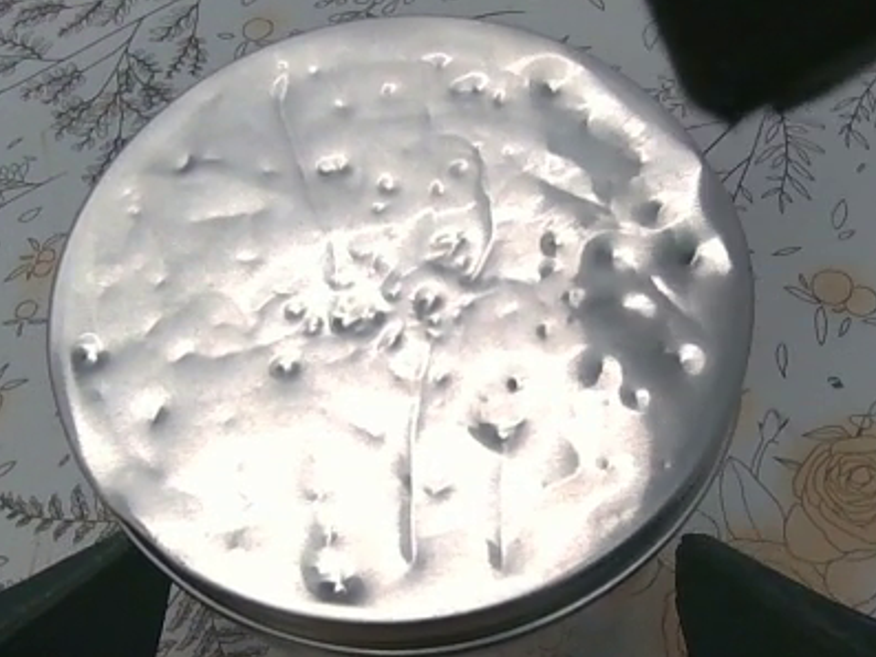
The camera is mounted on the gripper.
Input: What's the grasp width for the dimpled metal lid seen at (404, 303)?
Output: 0.080 m.
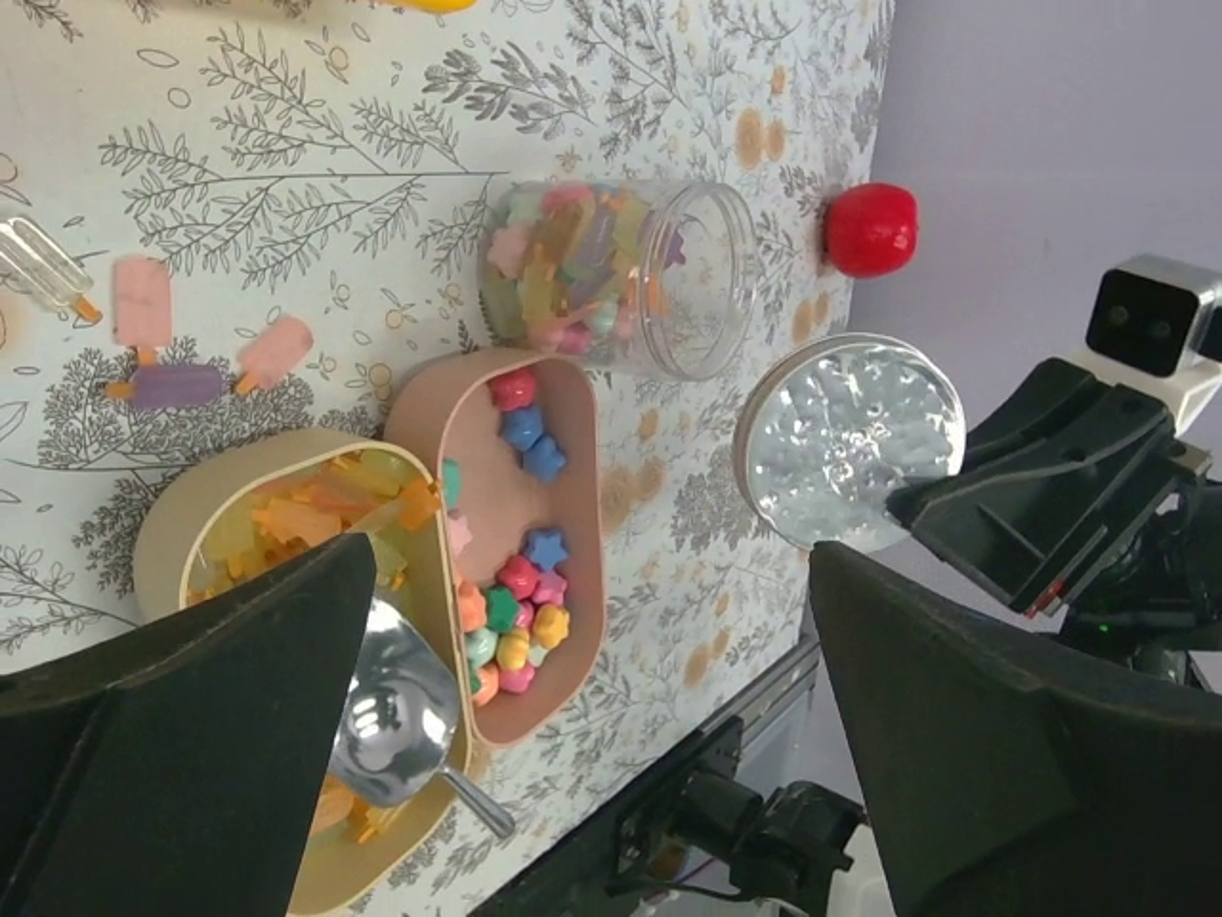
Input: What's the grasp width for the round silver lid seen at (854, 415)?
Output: 0.082 m.
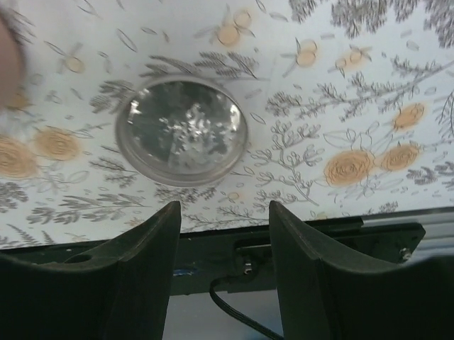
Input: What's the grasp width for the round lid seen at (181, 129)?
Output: 0.088 m.
